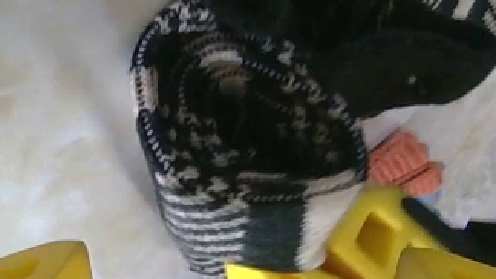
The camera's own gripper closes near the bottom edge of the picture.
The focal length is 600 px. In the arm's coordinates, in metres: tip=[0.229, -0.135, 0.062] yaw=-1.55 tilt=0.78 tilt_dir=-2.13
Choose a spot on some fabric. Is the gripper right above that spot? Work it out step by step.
Fabric: at (227, 80)
Going straight down, the gripper lands at: (82, 82)
Offset right in the image: about 0.023 m
Offset up in the image: about 0.000 m
Image right, in the arm's axes = (cos(yaw), sin(yaw)) = (cos(-1.55), sin(-1.55)) = (0.021, -1.000)
Image up, in the arm's axes = (-sin(yaw), cos(yaw)) = (1.000, 0.021)
Move = offset right * image right + offset up * image up = 0.023 * (0.021, -1.000) + 0.000 * (1.000, 0.021) = (0.000, -0.023) m
Target = tip + move = (0.229, -0.135) + (0.000, -0.023) = (0.229, -0.158) m
Length of the move = sqrt(0.000^2 + (-0.023)^2) = 0.023 m
Lined up (within 0.02 m)? 0.023 >= 0.02, so no
